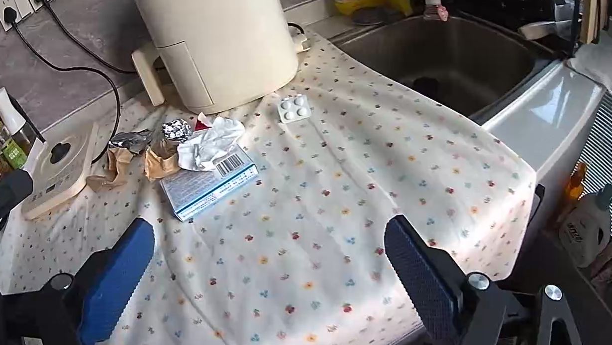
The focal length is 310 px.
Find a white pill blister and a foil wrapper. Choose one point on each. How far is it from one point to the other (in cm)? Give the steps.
White pill blister: pixel (293, 108), depth ≈ 40.9 cm
Foil wrapper: pixel (128, 142), depth ≈ 45.0 cm
Offset across the image ≈ 25.9 cm
Depth offset = 45.0 - 40.9 = 4.1 cm
Distance = sqrt(offset across the image^2 + depth offset^2) = sqrt(25.9^2 + 4.1^2) = 26.2 cm
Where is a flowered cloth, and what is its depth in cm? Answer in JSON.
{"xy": [317, 240], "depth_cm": 26.5}
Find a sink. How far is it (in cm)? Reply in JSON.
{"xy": [442, 65], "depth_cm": 58.4}
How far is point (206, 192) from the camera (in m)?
0.327
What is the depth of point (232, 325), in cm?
22.1
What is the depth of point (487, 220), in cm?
21.5
